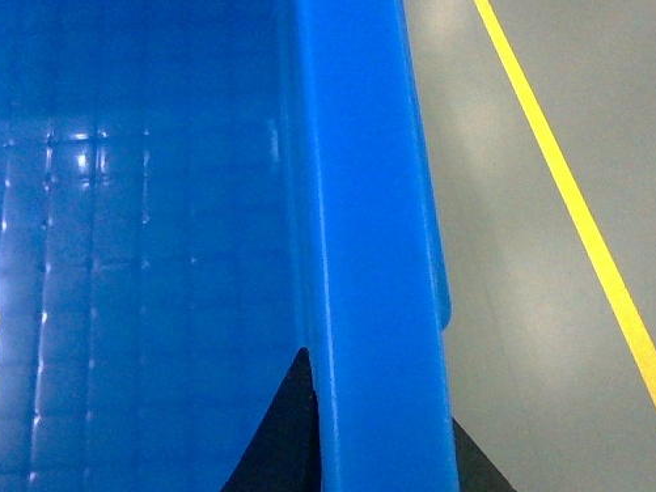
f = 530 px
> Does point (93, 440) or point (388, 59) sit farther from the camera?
Looks like point (93, 440).
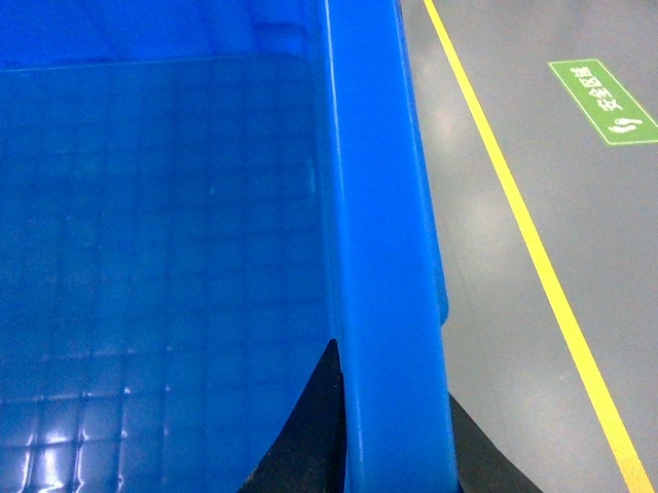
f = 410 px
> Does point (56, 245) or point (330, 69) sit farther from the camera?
Looks like point (56, 245).
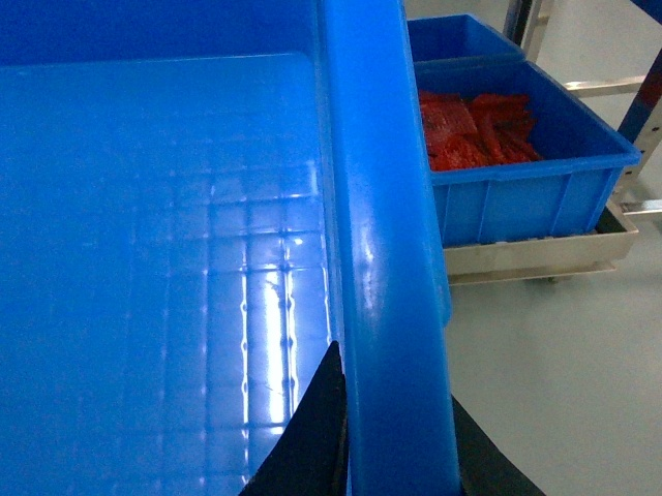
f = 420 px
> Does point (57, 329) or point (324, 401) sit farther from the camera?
Looks like point (57, 329).
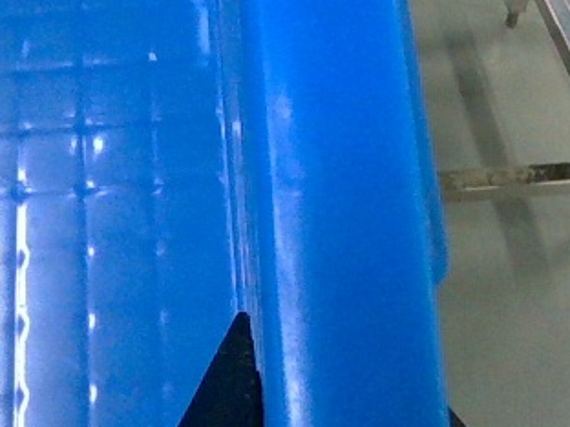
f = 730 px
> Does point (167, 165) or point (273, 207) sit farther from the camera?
Looks like point (167, 165).
